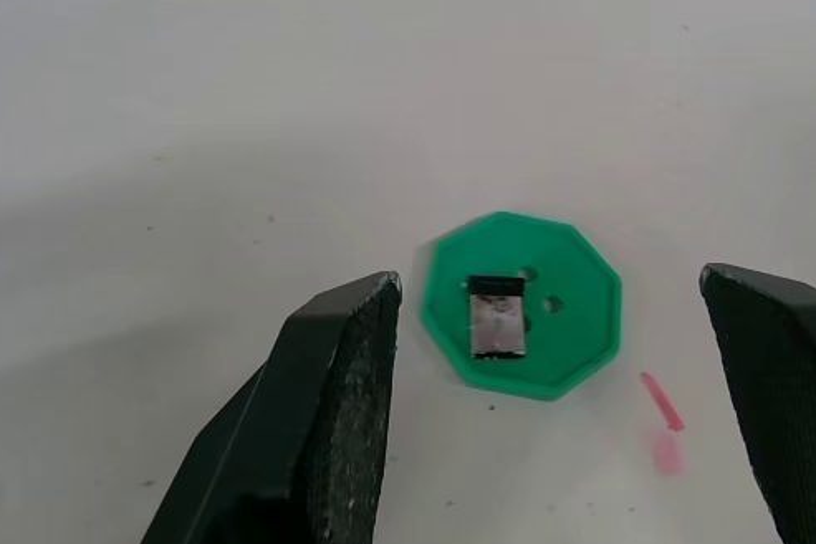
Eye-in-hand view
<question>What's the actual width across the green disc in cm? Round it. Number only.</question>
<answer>4</answer>
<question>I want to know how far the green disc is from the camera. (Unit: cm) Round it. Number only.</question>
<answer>15</answer>
